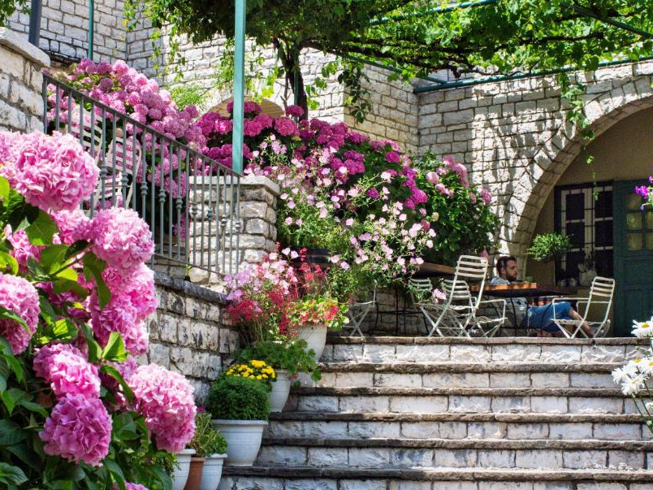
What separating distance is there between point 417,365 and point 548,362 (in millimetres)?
753

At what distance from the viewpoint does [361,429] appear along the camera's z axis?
18.2 ft

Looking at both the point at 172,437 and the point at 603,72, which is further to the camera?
the point at 603,72

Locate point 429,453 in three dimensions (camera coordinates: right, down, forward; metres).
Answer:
(0.53, 1.08, 5.24)

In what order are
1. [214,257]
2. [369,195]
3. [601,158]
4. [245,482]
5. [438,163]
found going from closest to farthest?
[245,482], [214,257], [369,195], [438,163], [601,158]

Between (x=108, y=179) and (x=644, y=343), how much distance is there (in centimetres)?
326

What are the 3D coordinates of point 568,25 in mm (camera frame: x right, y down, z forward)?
(2362, -2137, 9752)

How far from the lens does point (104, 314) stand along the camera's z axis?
2.39 m

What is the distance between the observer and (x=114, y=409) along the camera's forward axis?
237 cm

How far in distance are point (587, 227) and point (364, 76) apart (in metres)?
3.18

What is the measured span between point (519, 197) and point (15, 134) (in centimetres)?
892

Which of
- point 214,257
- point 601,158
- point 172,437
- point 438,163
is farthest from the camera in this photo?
point 601,158

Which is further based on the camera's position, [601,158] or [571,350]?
[601,158]

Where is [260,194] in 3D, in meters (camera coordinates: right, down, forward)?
(-0.43, -0.32, 6.51)

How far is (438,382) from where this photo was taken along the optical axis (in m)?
5.87

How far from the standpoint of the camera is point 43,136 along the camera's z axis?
2281 mm

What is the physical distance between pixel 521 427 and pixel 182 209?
2643mm

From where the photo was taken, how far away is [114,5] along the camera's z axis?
12688mm

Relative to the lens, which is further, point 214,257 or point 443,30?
point 443,30

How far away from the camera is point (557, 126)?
1068 centimetres

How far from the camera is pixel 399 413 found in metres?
5.58

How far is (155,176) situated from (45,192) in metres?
3.83

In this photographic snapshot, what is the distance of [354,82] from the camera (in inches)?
395
